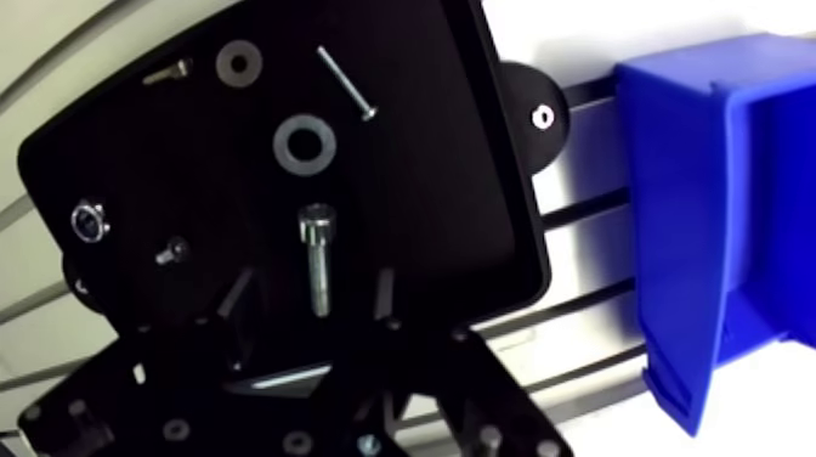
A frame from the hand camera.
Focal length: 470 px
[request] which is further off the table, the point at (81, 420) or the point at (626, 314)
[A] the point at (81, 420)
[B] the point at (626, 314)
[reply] A
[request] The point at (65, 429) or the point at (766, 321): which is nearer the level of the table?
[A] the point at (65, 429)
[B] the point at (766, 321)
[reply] B
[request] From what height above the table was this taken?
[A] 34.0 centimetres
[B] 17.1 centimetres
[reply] B
